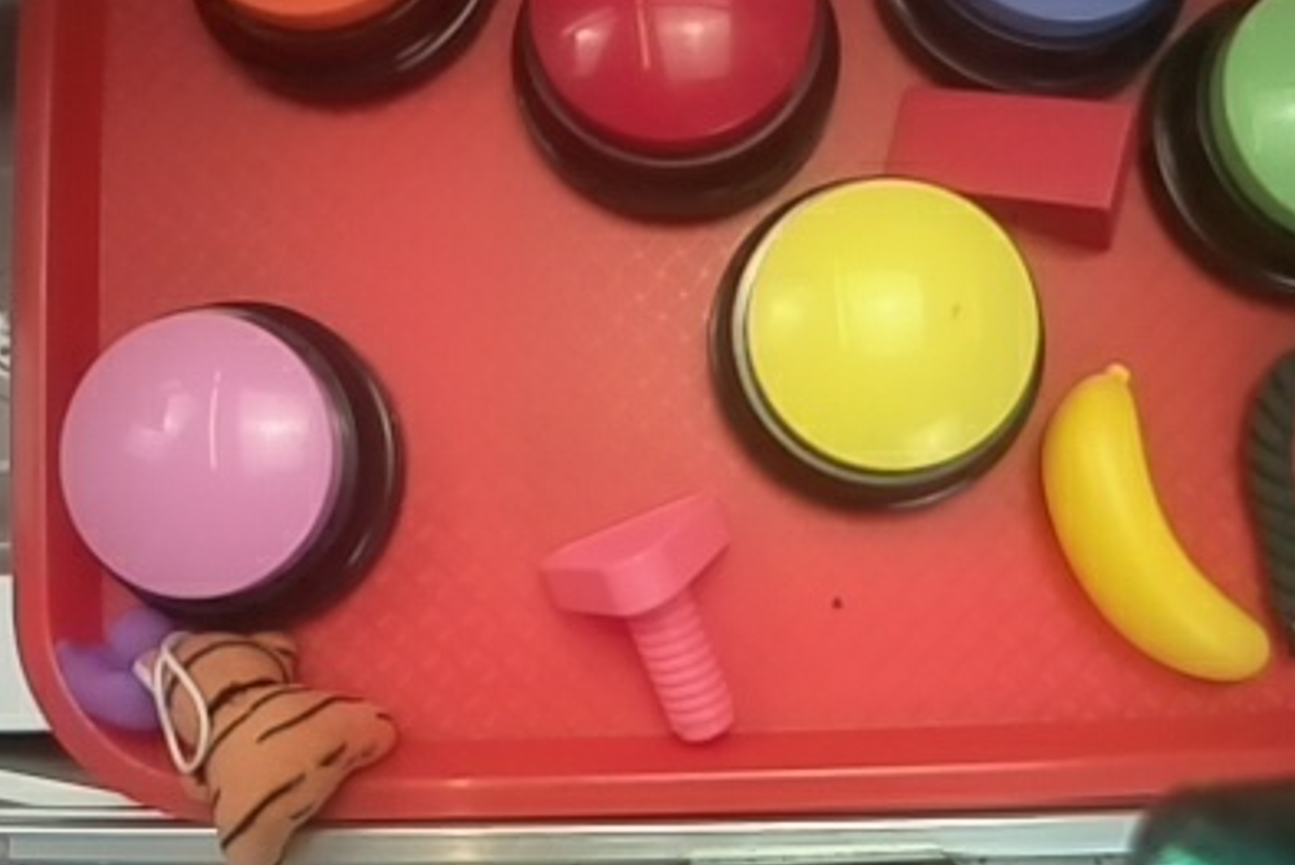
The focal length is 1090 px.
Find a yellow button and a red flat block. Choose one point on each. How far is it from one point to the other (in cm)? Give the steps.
Yellow button: at (885, 337), depth: about 25.9 cm
Red flat block: at (1017, 162), depth: about 27.9 cm
Difference in the image plane: about 6.3 cm
Depth difference = 27.9 - 25.9 = 2.0 cm
Straight-line distance = sqrt(difference in the image plane^2 + depth difference^2) = sqrt(6.3^2 + 2.0^2) = 6.6 cm
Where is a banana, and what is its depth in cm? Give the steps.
Location: (1152, 527)
Edge pixels: (1062, 401), (1212, 683)
Apparent size = sqrt((1212 - 1062)^2 + (683 - 401)^2) = 319 px
Physical size: about 8.4 cm
Distance from the camera = focal length * physical size / apparent size = 1090 * 8.4 / 319 = 28.7 cm
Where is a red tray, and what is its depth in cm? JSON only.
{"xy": [451, 702], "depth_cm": 29.1}
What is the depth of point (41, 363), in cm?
27.9
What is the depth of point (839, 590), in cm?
29.6
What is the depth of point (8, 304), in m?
0.30
